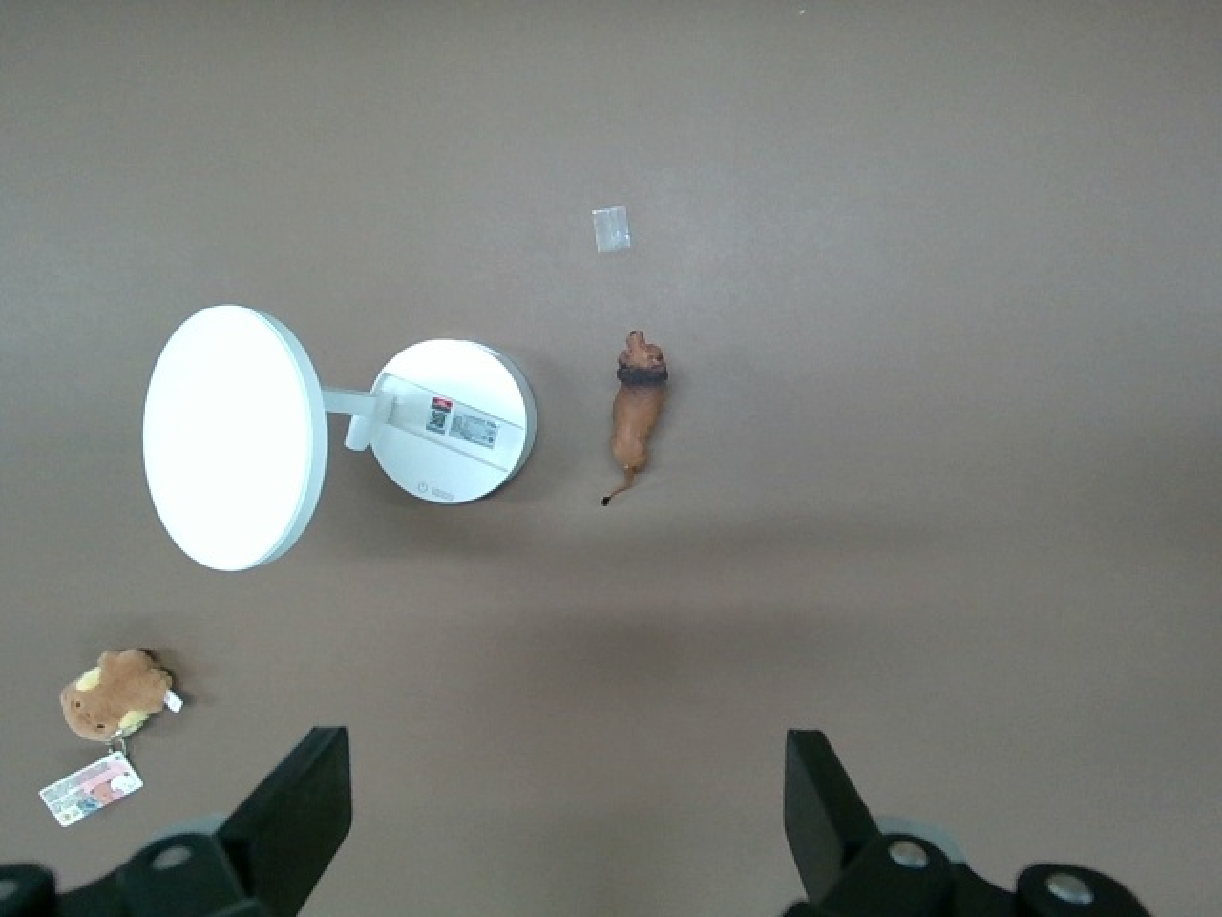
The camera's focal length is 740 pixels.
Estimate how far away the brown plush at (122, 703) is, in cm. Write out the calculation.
True span ~ 5.8 cm
Endpoints: (92, 670), (142, 725)
Span in pixels = sqrt((142 - 92)**2 + (725 - 670)**2) = 74 px
Distance = focal length * true span / span in pixels = 740 * 5.8 / 74 = 58.0 cm
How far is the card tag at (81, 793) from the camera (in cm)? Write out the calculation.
True span ~ 8.0 cm
Endpoints: (49, 810), (131, 768)
Span in pixels = sqrt((131 - 49)**2 + (810 - 768)**2) = 92 px
Distance = focal length * true span / span in pixels = 740 * 8.0 / 92 = 64.3 cm
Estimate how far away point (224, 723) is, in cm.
60.6
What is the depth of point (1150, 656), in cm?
53.9
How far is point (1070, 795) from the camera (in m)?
0.556
